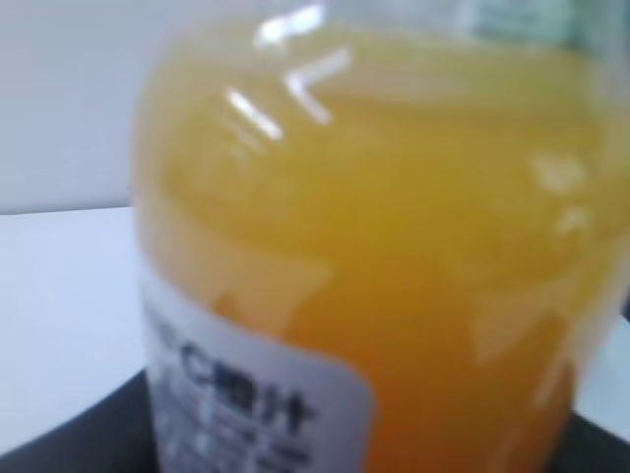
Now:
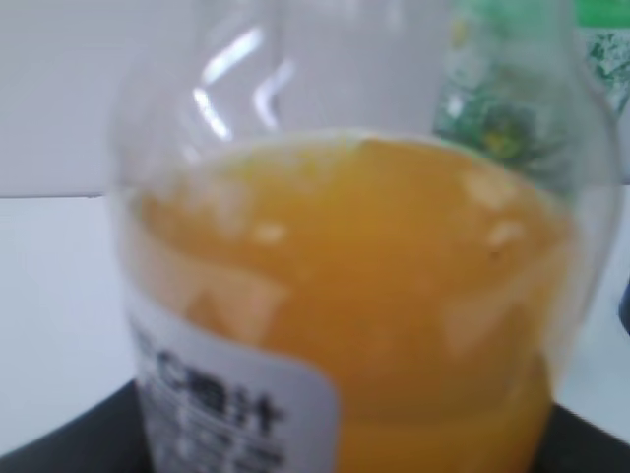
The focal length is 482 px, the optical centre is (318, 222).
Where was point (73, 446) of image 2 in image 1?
on the gripper
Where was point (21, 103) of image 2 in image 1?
out of view
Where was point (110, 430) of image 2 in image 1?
on the gripper
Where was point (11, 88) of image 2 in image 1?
out of view
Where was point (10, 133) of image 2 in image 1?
out of view
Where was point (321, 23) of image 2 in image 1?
out of view
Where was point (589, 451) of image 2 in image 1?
on the gripper
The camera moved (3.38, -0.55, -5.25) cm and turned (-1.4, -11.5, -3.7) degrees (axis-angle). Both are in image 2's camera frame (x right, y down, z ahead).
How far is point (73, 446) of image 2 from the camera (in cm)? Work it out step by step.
In image 1: it moves with the camera, so can't triangulate
Depth by eye ≈ 6.6 cm
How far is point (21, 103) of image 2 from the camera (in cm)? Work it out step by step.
In image 1: out of view, so can't triangulate
Depth by eye ≈ 30.7 cm
